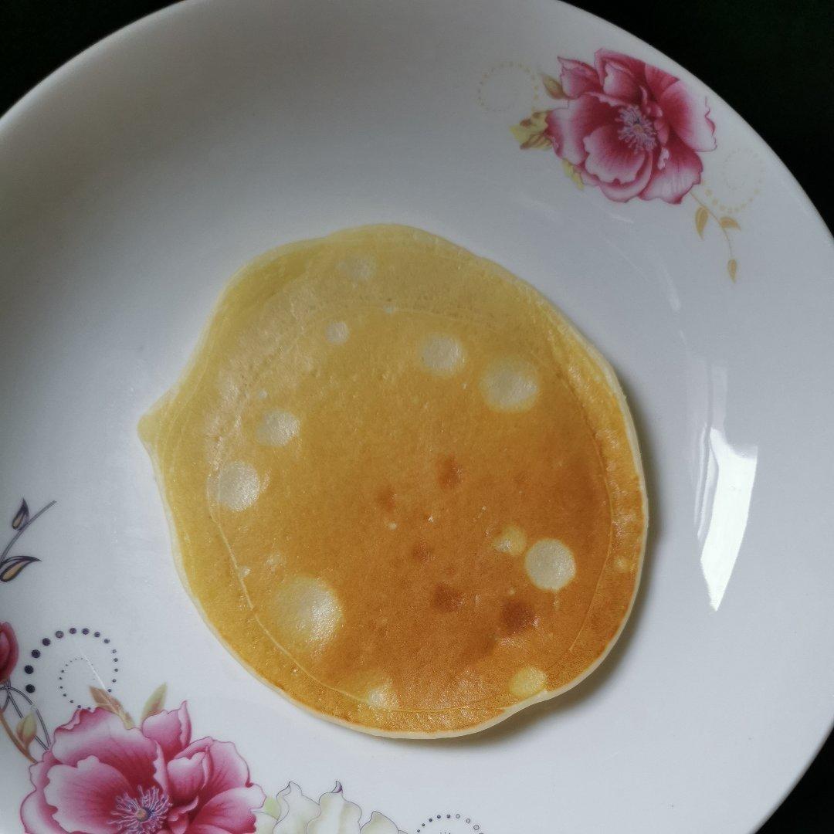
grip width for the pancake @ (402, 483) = 11 cm.
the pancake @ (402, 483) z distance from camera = 23 cm.
